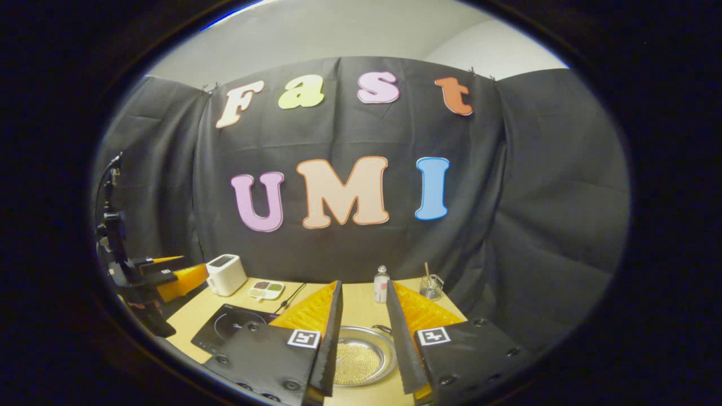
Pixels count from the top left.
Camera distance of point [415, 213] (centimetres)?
79.4 centimetres
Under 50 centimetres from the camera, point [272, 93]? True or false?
false
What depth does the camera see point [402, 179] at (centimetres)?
76.4 centimetres
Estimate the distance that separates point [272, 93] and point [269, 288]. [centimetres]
107.8 centimetres
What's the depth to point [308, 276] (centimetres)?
81.3 centimetres
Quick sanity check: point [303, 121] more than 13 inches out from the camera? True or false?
true
